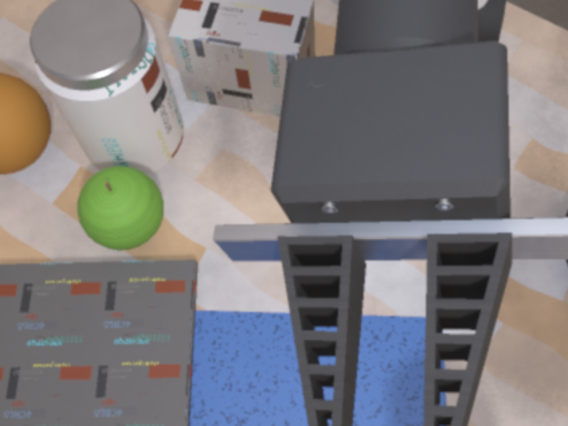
Q: Do you think the jar at (x=108, y=79) or the point at (x=384, y=238) is closer to the camera? Tell me briefly.
A: That would be the point at (x=384, y=238).
Q: Quick one: depth of the box at (x=239, y=45)? Tell me briefly.
A: Its depth is about 52.9 cm.
Q: From where this photo was taken, how far away is the point at (x=188, y=144)? Tell me briefly.
A: Its depth is about 59.2 cm.
